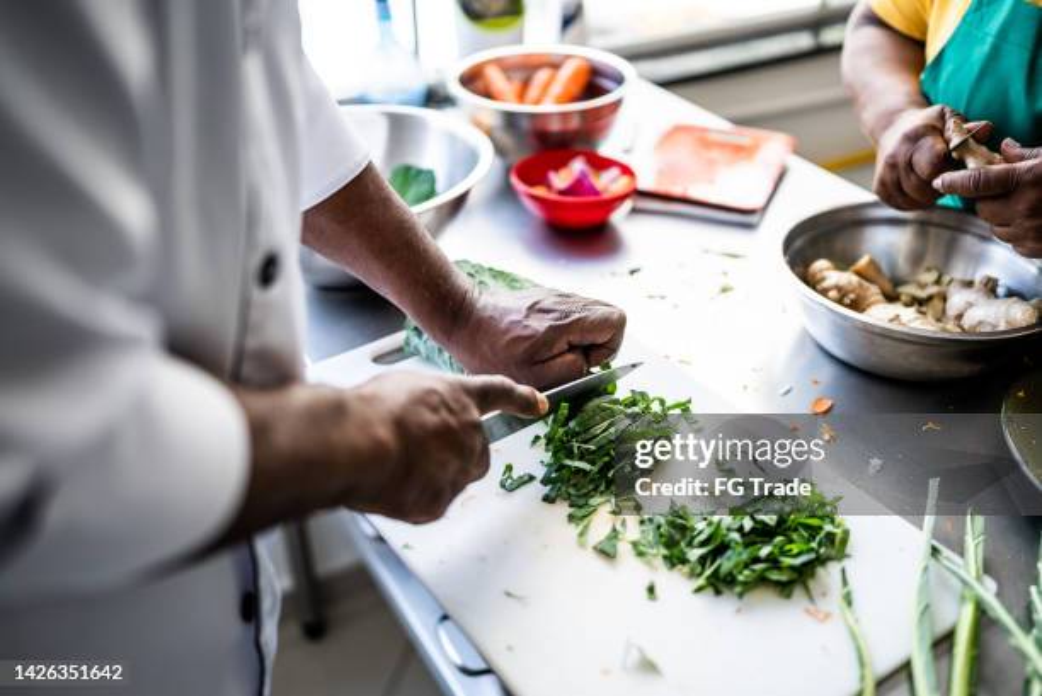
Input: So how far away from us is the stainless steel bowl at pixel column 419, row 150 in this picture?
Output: Roughly 156.9 cm.
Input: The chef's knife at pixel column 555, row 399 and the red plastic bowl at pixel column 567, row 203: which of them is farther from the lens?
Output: The red plastic bowl.
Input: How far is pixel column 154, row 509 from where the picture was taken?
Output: Roughly 78.2 cm.
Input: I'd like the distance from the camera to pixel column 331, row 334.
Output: Roughly 135.0 cm.
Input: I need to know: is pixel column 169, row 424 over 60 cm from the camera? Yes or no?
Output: Yes.
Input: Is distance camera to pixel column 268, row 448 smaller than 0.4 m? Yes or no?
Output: No.
